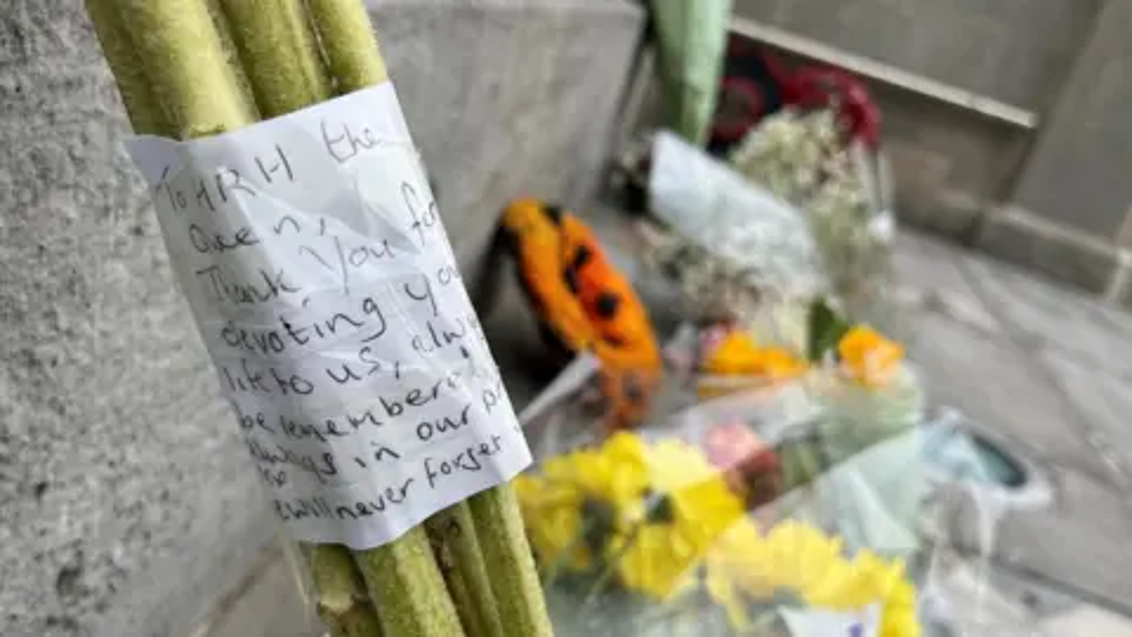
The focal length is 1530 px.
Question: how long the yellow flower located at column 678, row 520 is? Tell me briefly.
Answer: 7.6 cm.

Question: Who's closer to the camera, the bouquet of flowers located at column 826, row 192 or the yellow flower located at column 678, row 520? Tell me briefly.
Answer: I'd say the yellow flower.

